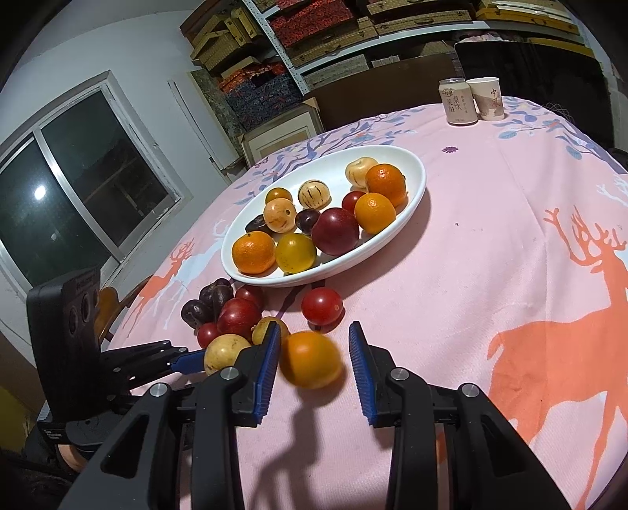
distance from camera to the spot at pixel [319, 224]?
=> Around 20.2 centimeters.
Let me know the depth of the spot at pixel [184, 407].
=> The camera is 6.2 centimeters from the spot at pixel [184, 407].
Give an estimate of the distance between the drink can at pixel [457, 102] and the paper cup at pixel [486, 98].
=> Around 6.6 centimeters, point to point.
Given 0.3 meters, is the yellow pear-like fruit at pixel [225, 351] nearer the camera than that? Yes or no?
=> Yes.
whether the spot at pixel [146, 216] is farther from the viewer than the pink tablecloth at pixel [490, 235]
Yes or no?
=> Yes.
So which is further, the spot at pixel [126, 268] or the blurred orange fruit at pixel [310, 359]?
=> My answer is the spot at pixel [126, 268].
